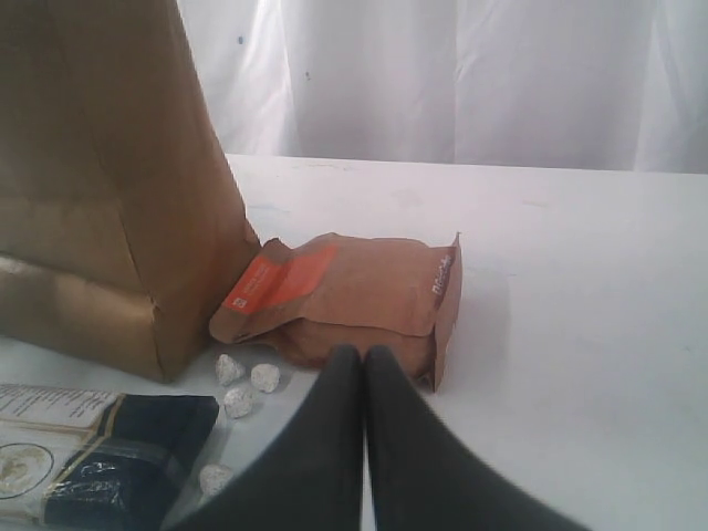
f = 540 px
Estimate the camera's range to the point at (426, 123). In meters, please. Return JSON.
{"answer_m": 0.797}
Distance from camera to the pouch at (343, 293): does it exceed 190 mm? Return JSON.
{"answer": true}
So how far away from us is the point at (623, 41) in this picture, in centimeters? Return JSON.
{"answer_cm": 70.1}
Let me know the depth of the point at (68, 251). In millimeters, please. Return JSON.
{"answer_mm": 348}
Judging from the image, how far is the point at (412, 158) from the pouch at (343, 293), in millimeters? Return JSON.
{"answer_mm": 471}
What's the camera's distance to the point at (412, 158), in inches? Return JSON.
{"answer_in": 32.5}
